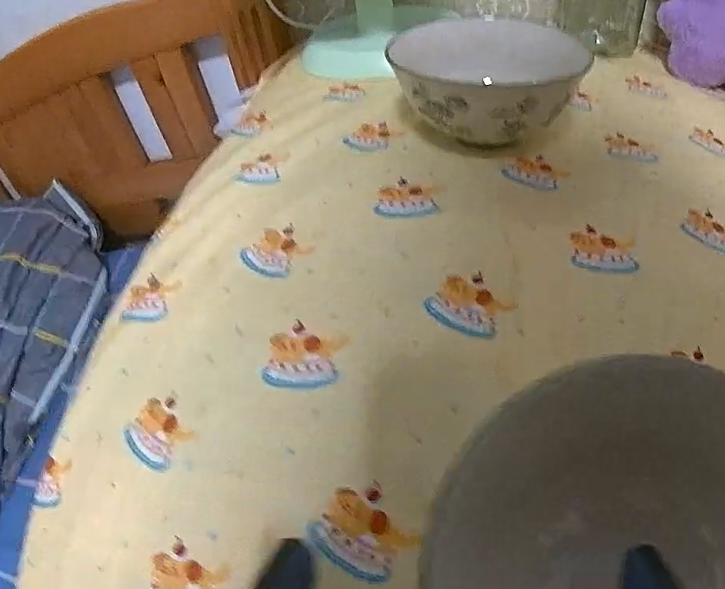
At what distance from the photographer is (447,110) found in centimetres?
26.8

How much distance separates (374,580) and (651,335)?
0.17 m

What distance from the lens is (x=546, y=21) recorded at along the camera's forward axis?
1.569 feet

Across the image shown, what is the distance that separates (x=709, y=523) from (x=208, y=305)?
254 millimetres

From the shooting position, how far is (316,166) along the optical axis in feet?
1.08

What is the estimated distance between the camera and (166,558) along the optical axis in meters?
0.18

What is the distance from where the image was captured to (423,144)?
326 millimetres

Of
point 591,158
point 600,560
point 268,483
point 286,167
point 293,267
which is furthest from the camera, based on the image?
point 286,167

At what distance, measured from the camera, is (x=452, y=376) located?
0.21 m

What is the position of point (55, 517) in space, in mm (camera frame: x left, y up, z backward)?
(170, -100, -202)

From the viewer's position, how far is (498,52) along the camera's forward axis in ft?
1.03

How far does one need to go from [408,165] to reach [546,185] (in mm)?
88

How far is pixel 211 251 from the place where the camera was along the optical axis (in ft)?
0.96

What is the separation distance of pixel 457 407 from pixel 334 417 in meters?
0.05

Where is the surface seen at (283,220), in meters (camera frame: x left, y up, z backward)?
(0.049, 0.047, -0.297)

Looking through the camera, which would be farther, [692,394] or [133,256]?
[133,256]

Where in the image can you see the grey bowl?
(619, 577)
